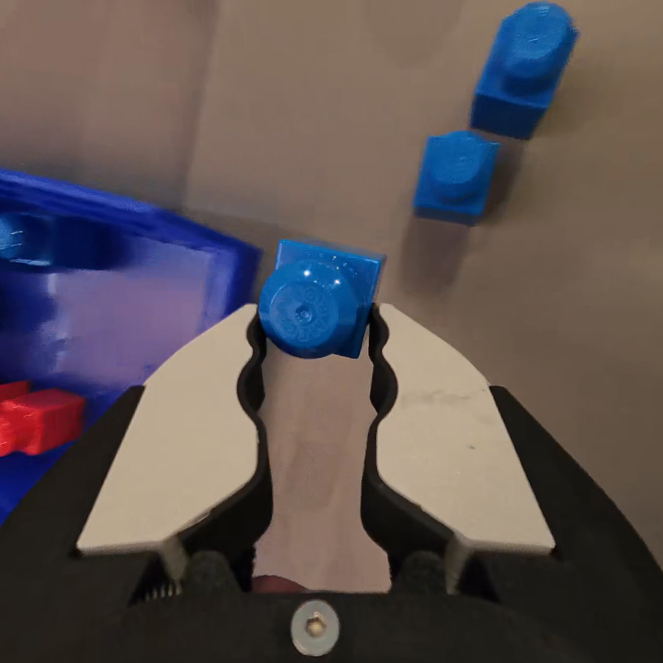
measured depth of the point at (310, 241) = 0.248 m.
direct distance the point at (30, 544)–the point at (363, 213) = 0.215 m.
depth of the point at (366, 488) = 0.074 m.
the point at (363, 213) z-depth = 0.239 m.
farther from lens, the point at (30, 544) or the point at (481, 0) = The point at (481, 0).
